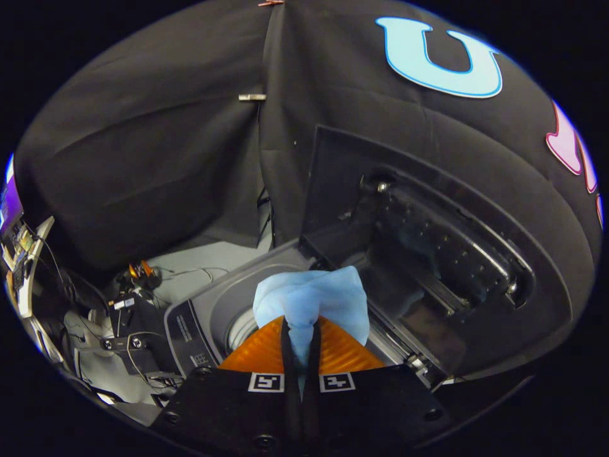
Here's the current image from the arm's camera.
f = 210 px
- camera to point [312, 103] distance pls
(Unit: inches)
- 24 in
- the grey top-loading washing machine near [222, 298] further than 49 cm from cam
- no
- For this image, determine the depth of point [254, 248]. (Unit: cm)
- 90 cm
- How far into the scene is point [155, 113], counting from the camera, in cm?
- 47 cm
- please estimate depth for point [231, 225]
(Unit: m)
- 0.94 m
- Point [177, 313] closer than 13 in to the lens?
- yes
